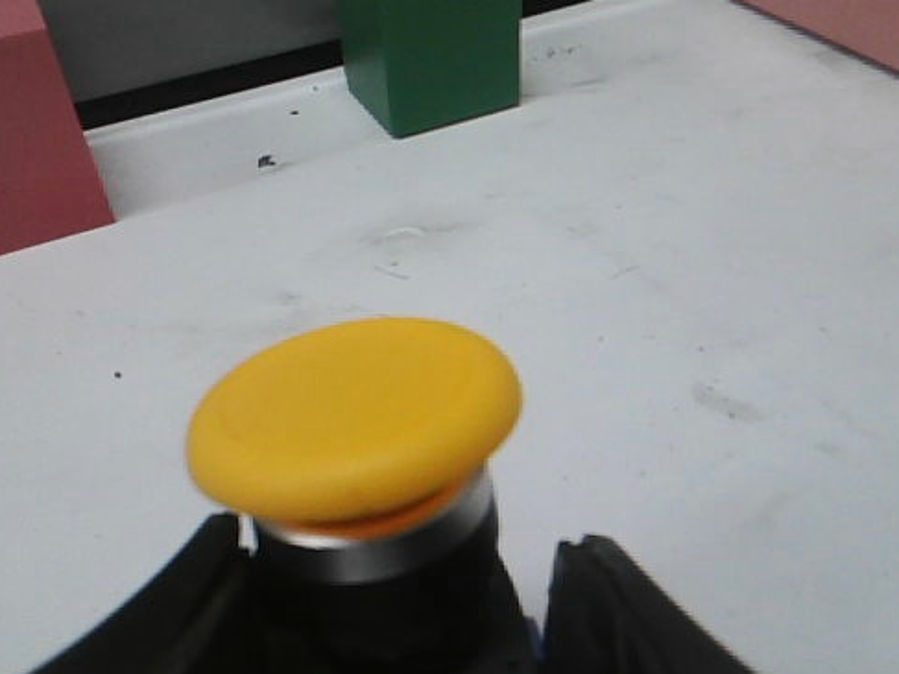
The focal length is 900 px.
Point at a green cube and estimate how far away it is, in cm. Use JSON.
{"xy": [432, 54], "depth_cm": 29.3}
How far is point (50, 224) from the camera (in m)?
0.27
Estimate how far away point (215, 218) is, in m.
0.28
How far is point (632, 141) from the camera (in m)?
0.30
